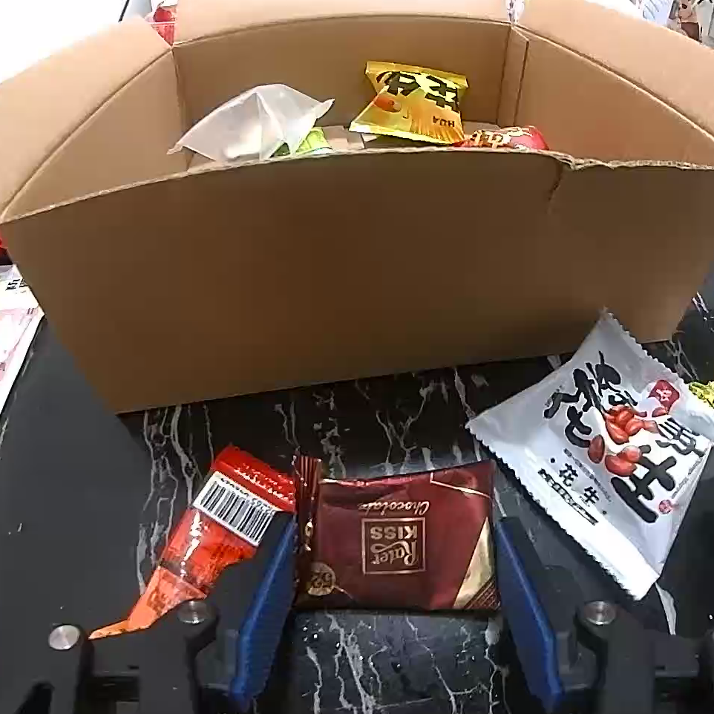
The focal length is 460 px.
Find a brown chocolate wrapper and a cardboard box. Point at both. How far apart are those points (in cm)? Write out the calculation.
Brown chocolate wrapper: pixel (404, 539), depth ≈ 11.5 cm
Cardboard box: pixel (185, 278), depth ≈ 10.4 cm
Gap in the image plane ≈ 8.7 cm
Depth gap = 11.5 - 10.4 = 1.1 cm
Distance = √(gap in the image plane² + depth gap²) = √(8.7² + 1.1²) = 8.8 cm
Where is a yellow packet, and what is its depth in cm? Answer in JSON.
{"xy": [416, 104], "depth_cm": 24.1}
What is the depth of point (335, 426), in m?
0.148
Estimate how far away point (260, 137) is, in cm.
20.0
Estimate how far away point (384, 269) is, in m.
0.113
